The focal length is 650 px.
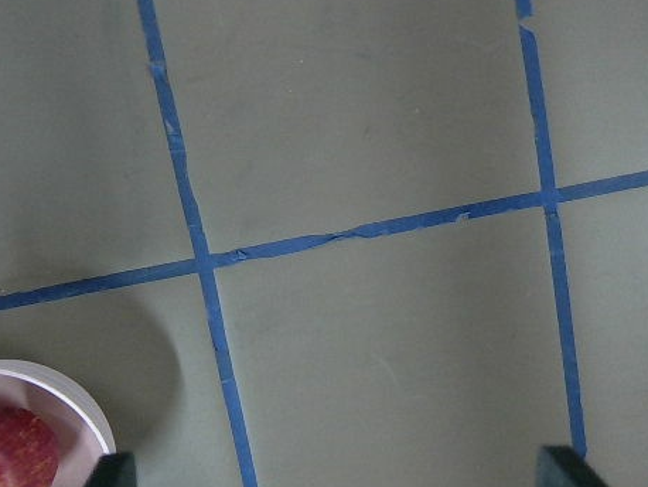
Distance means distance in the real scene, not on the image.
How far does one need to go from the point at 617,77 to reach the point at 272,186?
237mm

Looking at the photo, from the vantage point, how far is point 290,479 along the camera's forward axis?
1.541 ft

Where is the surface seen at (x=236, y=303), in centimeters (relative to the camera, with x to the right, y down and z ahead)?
(-5.9, 4.1, 44.3)

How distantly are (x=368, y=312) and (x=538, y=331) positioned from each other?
0.392ft

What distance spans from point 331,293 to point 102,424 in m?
0.172

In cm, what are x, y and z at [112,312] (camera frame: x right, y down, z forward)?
(-14.3, 4.7, 43.7)

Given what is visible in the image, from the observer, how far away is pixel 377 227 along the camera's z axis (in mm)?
441

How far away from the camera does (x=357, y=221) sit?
1.440 ft

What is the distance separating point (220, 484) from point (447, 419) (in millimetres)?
168

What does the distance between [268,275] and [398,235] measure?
0.300ft

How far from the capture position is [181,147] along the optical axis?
0.420m

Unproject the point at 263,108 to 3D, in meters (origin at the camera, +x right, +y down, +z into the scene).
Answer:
(-0.039, -0.088, 0.420)

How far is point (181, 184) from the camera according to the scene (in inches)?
16.72

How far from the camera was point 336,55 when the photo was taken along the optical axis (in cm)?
41.7

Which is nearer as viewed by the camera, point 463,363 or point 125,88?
point 125,88

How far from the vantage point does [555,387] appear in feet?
1.550

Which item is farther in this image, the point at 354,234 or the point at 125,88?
the point at 354,234

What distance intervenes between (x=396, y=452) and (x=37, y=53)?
1.187 ft

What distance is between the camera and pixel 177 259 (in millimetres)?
434

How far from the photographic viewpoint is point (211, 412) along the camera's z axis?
45.6 cm

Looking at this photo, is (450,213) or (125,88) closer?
(125,88)
